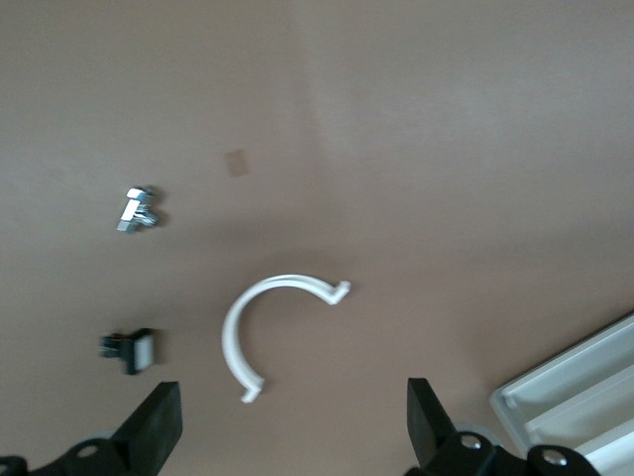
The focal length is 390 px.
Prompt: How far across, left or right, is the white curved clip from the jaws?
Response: right: 2.1 cm

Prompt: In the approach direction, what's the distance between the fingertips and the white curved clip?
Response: about 29.4 cm

